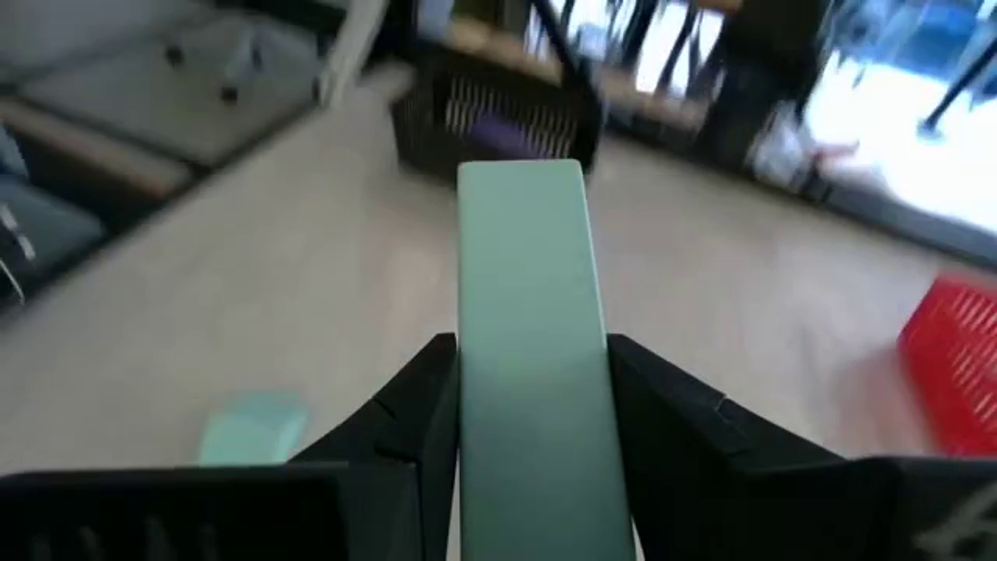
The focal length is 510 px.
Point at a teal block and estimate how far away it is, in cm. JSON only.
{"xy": [546, 513], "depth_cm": 7.7}
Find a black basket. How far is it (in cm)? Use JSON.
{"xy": [469, 88], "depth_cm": 44.7}
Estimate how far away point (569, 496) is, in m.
0.078
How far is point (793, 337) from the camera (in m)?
0.354
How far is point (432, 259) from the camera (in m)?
0.335
